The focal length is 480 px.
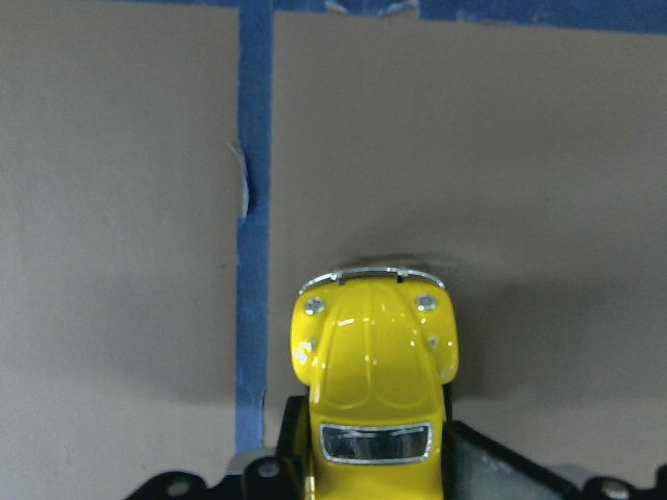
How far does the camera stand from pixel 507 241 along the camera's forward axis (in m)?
0.153

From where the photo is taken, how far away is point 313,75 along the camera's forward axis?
14.2 cm

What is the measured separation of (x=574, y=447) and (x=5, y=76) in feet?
0.719

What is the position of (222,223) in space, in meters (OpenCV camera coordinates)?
(-0.036, -0.008, 0.151)

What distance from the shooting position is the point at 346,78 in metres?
0.143

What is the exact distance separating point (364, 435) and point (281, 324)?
4.7 centimetres

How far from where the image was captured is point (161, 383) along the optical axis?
0.529 feet

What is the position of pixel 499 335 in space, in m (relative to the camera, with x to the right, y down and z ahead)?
(0.054, 0.029, 0.160)

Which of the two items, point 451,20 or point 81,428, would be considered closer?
point 451,20

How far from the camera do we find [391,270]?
15.2 cm

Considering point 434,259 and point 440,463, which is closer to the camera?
point 440,463

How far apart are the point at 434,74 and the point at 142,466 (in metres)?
0.162

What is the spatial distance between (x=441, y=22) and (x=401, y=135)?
0.111ft

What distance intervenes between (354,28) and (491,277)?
0.286 feet

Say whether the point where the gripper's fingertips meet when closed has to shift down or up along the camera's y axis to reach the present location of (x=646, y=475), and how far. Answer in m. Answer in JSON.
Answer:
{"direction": "down", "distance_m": 0.023}

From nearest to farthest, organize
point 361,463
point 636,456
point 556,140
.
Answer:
point 361,463, point 556,140, point 636,456

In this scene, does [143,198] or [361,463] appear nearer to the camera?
[361,463]

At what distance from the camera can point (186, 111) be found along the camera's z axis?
144 millimetres

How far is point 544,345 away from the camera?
0.161 m

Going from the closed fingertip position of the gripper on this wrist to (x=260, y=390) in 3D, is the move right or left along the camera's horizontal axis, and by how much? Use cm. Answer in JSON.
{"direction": "left", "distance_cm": 3.8}

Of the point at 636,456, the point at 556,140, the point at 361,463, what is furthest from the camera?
the point at 636,456

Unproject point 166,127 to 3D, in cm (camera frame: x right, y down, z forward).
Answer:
(-5.2, -3.7, 14.5)

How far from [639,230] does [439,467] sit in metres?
0.097

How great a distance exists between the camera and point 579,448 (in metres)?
0.169

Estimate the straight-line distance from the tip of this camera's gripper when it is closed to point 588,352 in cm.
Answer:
7.6

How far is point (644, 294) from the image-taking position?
0.517 feet

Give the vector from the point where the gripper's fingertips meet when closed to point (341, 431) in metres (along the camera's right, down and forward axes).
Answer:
(-0.011, -0.010, -0.033)
